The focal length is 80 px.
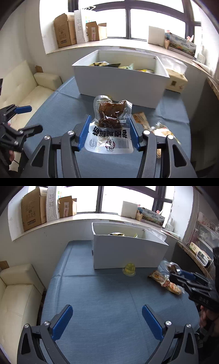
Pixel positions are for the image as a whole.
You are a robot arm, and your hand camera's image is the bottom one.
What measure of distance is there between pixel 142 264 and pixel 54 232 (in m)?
0.508

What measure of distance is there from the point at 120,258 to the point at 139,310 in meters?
0.167

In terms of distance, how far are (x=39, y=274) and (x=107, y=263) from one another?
678 mm

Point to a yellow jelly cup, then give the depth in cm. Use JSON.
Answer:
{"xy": [129, 269], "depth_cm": 27.4}

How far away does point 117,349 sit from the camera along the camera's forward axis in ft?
0.439

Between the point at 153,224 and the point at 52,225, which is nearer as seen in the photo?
the point at 52,225

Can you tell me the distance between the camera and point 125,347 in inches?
5.40

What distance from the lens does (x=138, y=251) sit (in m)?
0.252

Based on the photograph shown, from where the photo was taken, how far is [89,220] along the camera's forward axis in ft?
1.187

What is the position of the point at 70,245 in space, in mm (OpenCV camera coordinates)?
(-202, -187, 388)

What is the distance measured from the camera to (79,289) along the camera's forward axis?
221 mm

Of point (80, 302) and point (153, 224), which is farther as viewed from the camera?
point (153, 224)

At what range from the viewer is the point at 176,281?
134 millimetres

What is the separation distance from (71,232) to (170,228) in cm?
87.7

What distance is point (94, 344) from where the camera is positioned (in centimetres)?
13.7

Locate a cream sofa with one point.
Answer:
(16, 295)

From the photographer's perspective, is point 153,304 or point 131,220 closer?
point 153,304

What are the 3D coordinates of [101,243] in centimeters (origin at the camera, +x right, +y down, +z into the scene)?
(-1.9, -10.1, 21.3)

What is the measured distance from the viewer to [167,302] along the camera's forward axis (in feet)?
0.726
